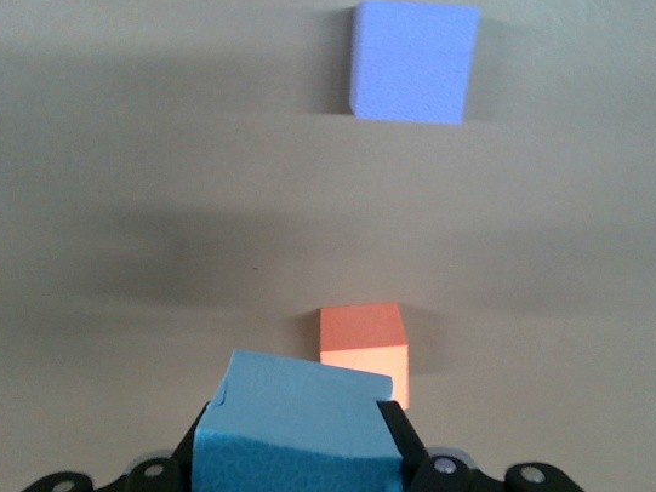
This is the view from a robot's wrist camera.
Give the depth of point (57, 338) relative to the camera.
38.4 cm

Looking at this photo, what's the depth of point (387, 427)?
13.3 cm

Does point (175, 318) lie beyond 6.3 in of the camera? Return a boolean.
true

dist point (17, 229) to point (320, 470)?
32.6 cm

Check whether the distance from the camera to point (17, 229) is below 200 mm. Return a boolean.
false

